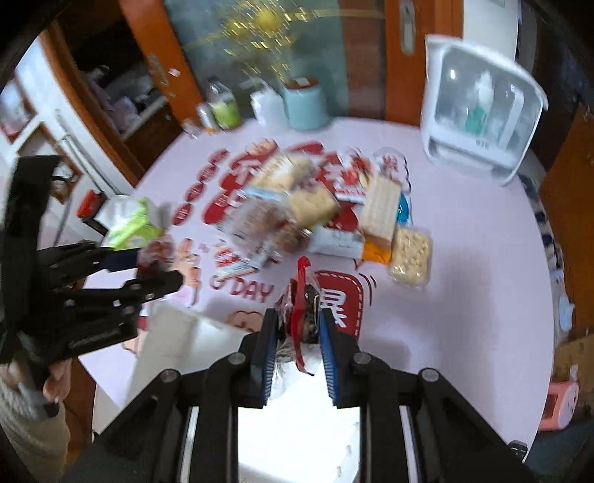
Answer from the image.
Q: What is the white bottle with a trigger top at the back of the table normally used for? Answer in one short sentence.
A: It is used for spraying liquid.
Q: Depth check: is the spot at pixel <451, 157> in front of the white box at pixel <297, 427> from the camera's point of view? Answer yes or no.
A: no
Q: What distance separates the spot at pixel <408, 291> from the camera?
A: 31.4 centimetres
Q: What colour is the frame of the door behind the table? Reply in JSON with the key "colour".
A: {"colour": "orange-brown"}
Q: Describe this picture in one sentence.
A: A black gripper holds a small clear package with a red strip above a white open container, at a pale table with packaged snacks, bottles and a clear-fronted case on it.
